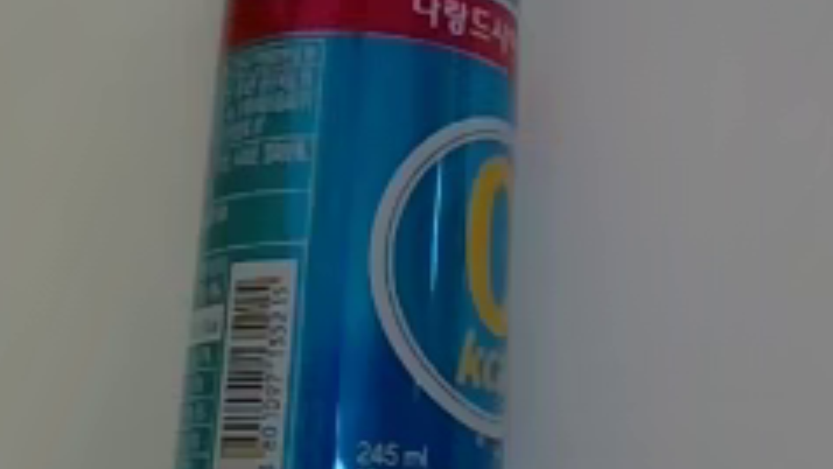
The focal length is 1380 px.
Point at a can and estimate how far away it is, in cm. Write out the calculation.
Position in the image: (365, 145)
Endpoints: (212, 140), (511, 171)
Apparent size = sqrt((511 - 212)^2 + (171 - 140)^2) = 301 px
True size: about 4.9 cm
Distance = focal length * true size / apparent size = 1380 * 4.9 / 301 = 22.5 cm
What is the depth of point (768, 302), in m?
0.24
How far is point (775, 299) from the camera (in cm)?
24.0
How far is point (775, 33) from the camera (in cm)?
25.4
